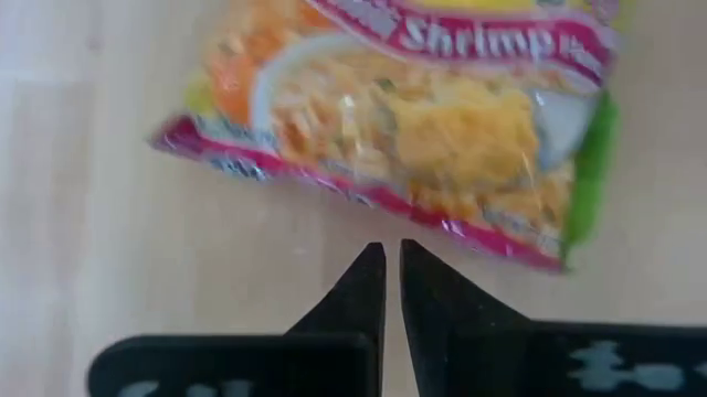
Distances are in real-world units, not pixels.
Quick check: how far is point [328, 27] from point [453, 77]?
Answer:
About 3.9 cm
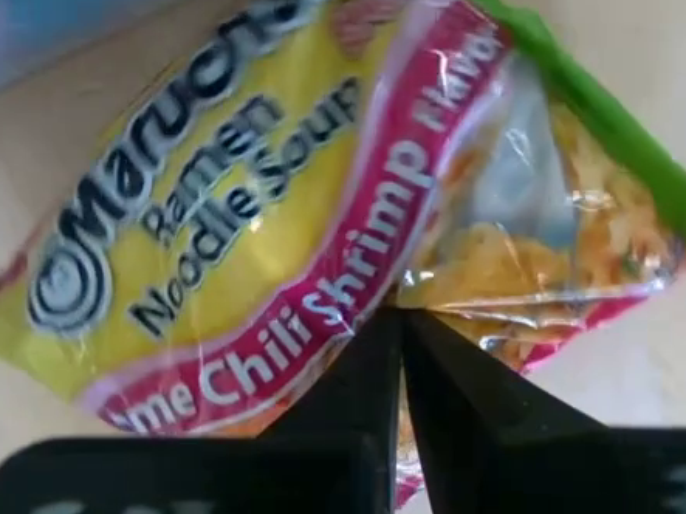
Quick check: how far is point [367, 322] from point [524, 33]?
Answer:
About 6.4 cm
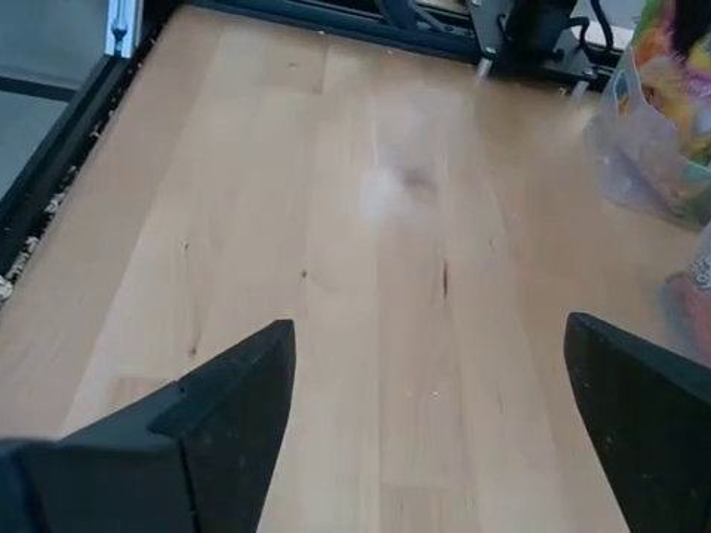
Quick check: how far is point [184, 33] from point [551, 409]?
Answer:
About 41.9 cm
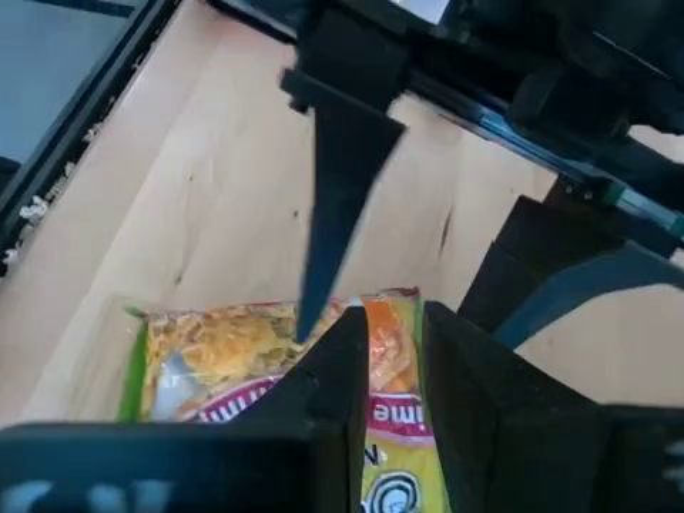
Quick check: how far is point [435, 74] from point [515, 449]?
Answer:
About 8.9 cm
